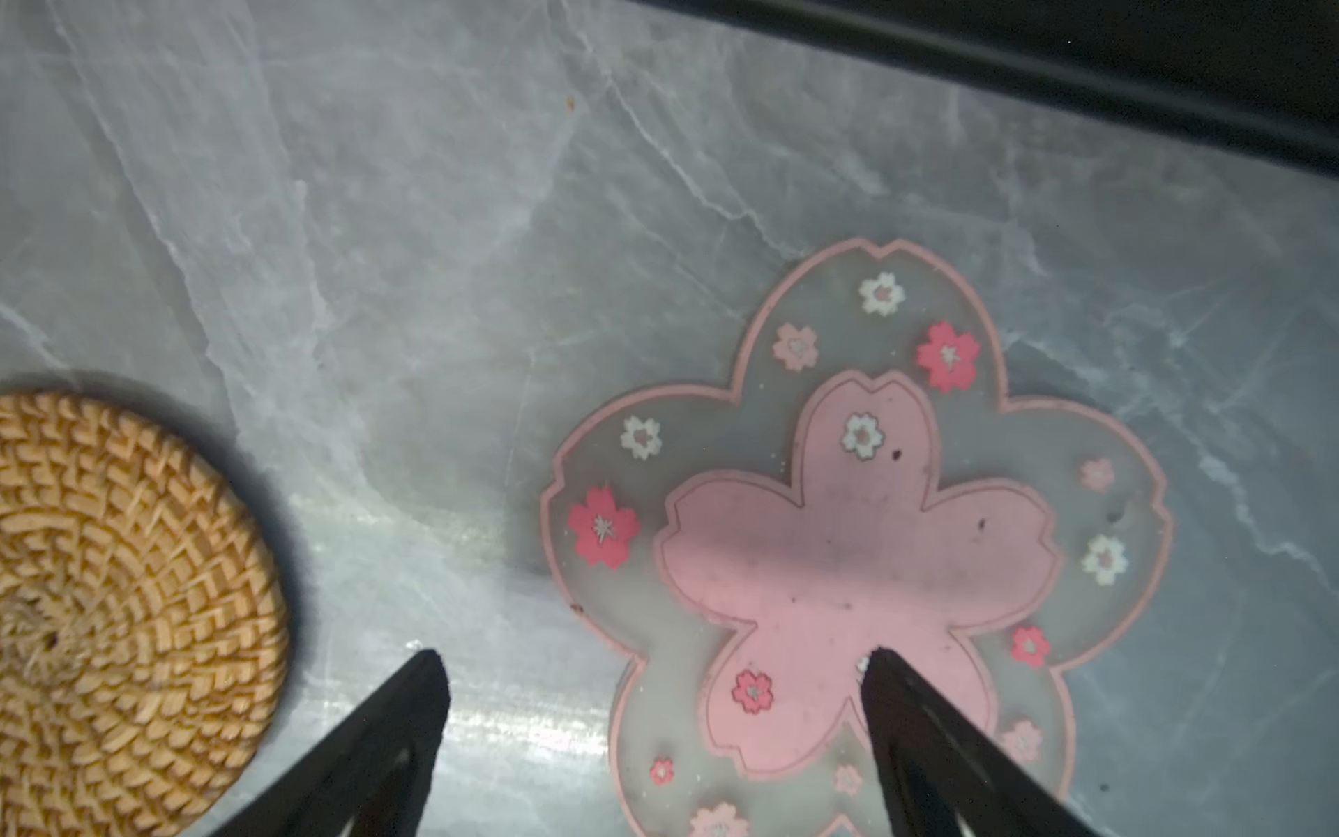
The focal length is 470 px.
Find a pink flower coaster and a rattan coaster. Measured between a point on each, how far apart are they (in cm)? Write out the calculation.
Pink flower coaster: at (820, 513), depth ~ 11.7 cm
Rattan coaster: at (141, 600), depth ~ 11.1 cm
Offset across the image ~ 16.4 cm
Depth offset = 11.7 - 11.1 = 0.6 cm
Distance = sqrt(offset across the image**2 + depth offset**2) = sqrt(16.4**2 + 0.6**2) = 16.4 cm
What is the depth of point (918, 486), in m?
0.117
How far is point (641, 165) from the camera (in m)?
0.111
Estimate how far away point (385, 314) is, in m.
0.112
